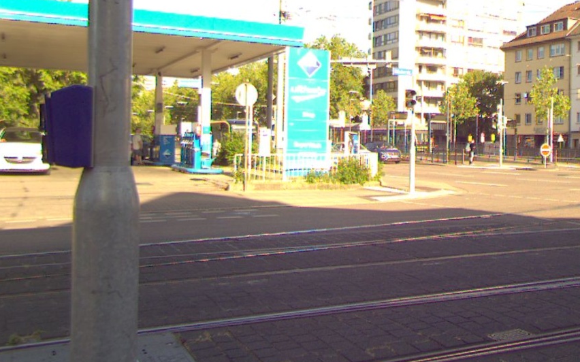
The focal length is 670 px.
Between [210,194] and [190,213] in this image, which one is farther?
[210,194]

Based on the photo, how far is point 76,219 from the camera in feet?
39.7

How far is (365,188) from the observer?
60.5 ft

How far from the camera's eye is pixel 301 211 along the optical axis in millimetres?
12698

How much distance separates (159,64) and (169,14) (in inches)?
468

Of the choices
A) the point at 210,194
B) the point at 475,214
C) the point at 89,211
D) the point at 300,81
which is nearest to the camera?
the point at 475,214

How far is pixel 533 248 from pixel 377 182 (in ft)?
39.5

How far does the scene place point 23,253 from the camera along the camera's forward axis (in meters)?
8.03

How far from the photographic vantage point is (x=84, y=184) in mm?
18475

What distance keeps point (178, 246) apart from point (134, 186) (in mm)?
10140

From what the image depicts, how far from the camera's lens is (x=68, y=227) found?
36.1 feet

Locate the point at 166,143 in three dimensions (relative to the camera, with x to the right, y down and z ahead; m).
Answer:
(-5.66, -1.74, 32.92)

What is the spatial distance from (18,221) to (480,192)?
11.0 metres

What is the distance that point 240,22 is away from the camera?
23406 millimetres

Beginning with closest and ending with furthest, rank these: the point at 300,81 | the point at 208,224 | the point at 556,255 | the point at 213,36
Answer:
the point at 556,255 → the point at 208,224 → the point at 300,81 → the point at 213,36

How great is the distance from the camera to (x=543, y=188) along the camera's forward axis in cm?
1821

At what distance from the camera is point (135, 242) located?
29.0ft

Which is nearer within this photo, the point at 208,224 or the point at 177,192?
the point at 208,224

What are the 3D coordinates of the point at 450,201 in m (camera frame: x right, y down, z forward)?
(3.61, 0.45, 14.71)

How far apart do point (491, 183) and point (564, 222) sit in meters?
11.1

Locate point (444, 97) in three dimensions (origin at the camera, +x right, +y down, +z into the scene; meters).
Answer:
(17.30, -8.90, 73.10)

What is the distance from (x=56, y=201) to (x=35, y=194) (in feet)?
3.58

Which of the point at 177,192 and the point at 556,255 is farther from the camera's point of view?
the point at 177,192
